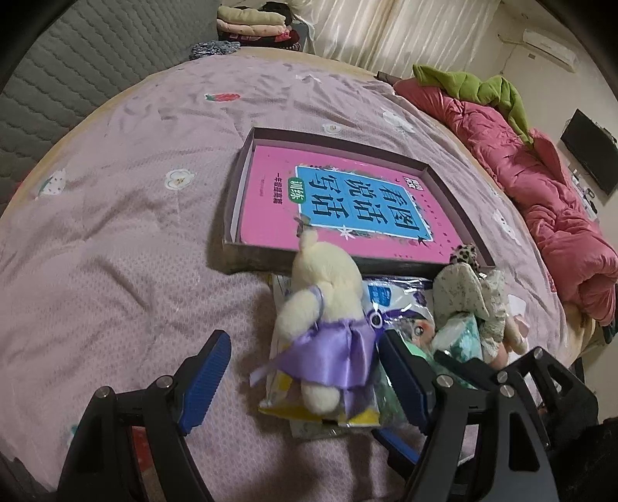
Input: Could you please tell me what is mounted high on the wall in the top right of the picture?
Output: It is a white air conditioner.
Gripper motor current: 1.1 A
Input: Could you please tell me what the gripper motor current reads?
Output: It reads 1.1 A.
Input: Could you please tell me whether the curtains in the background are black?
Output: No, the curtains are a pale, whitish colour.
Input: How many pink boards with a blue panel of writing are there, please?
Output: There is one pink board with a blue panel of writing.
Input: Which one is more distant from the lens: the spot at [172, 249] or the spot at [333, 286]?
Output: the spot at [172, 249]
